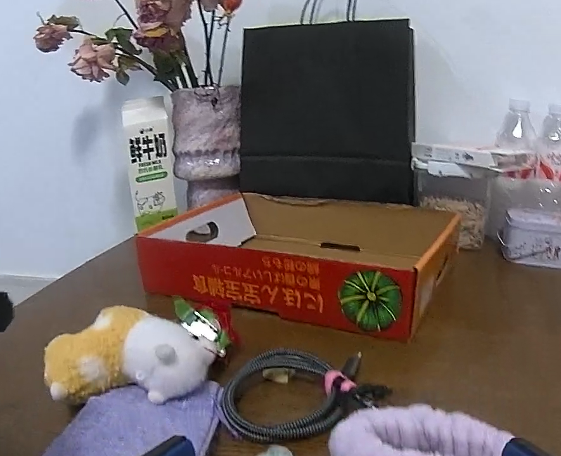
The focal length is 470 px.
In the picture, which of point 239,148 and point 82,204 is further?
point 82,204

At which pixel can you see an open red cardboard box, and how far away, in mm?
(286, 292), 449 mm

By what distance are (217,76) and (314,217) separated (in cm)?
32.4

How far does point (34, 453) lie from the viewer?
0.939ft

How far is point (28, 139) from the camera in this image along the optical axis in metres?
1.03

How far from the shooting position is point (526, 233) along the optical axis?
1.878 ft

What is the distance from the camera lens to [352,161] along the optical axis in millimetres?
661

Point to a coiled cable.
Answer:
(286, 393)

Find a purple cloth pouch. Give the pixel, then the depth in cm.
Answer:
(127,431), 26.1 cm

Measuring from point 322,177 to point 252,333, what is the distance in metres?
0.31

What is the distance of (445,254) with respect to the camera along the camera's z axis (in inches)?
19.31

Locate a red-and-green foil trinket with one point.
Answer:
[206,323]

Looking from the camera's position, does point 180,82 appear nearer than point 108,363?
No

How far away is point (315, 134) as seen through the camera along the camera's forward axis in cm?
67.4

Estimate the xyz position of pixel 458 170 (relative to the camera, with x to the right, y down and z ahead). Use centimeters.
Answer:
(23.5, -8.5, 60.3)

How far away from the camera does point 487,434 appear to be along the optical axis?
0.20 meters

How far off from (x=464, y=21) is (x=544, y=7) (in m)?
0.13

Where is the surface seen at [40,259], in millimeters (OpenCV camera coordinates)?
(-624, 50, 1113)

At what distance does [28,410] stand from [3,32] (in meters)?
1.05

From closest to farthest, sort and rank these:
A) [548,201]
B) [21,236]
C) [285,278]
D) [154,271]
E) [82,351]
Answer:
[82,351] < [285,278] < [154,271] < [548,201] < [21,236]

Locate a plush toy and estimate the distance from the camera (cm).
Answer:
(127,352), 33.7 cm

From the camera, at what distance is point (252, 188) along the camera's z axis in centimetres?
73.2
